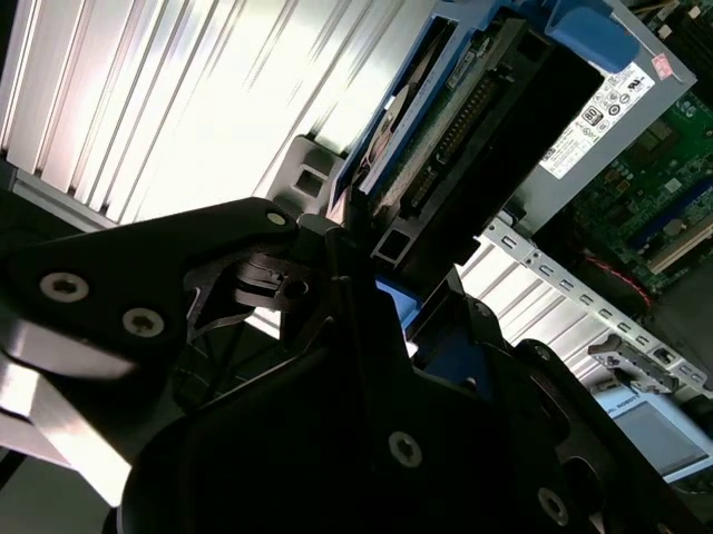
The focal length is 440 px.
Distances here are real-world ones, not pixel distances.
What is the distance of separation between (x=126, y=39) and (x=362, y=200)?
0.400 meters

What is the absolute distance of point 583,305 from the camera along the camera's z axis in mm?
337

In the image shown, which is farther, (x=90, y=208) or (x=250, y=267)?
(x=90, y=208)

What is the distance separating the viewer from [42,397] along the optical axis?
6.6 centimetres

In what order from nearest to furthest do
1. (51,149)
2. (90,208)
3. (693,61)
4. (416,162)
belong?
(416,162) → (693,61) → (51,149) → (90,208)

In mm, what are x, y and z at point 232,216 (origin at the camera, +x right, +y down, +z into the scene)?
(-28, -11, 101)

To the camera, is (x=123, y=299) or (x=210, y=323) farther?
(x=210, y=323)

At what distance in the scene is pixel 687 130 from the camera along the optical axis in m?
0.412

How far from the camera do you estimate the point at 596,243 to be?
1.345 feet

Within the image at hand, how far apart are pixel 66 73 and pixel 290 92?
0.761 feet

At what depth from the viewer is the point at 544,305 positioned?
551mm

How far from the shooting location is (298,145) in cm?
46.0

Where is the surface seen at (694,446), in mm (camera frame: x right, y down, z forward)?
(477, 256, 612)

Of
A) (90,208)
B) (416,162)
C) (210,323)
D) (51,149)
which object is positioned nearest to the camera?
(210,323)

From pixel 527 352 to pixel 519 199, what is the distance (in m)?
0.216

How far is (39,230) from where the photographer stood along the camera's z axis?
1.481 m

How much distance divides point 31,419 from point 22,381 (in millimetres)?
10

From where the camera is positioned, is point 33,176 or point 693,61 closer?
point 693,61

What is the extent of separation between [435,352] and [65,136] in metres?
0.522

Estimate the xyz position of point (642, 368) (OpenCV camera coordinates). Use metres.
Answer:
(0.276, 0.100, 0.418)

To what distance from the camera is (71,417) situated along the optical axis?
0.212 ft

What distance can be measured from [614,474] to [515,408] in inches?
1.20

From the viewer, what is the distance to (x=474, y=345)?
10.9 centimetres
